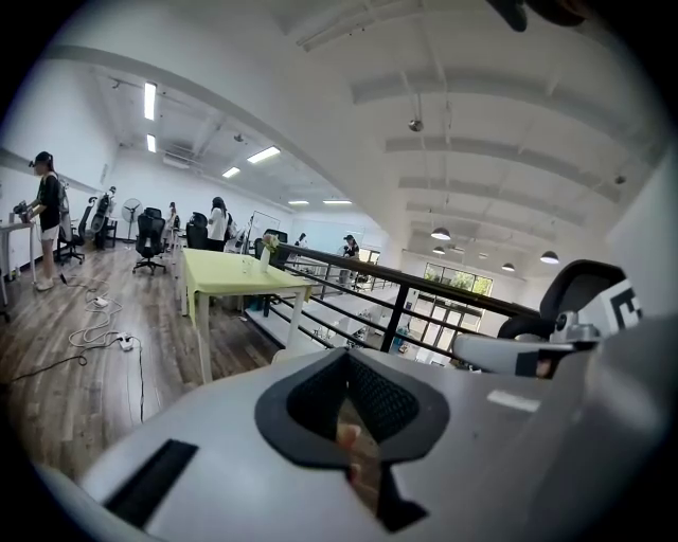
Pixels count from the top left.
Operator: Quick one: depth of the bin at column 288, row 353 in centimetres? No need to be exact. Leave out the unit.
Robot: 89
Operator: Which one is farther, camera-wise: the spot at pixel column 471, row 197 or the spot at pixel column 264, row 328?
Robot: spot at pixel column 471, row 197
Operator: So how far away from us is the spot at pixel column 270, row 328 in this picture in centimetres? No need to be exact. Leave out the unit.
Robot: 160
Operator: How far does the spot at pixel column 286, row 339 lie from the point of view of this shot in centimetres? No need to be exact. Leave out the unit.
Robot: 150
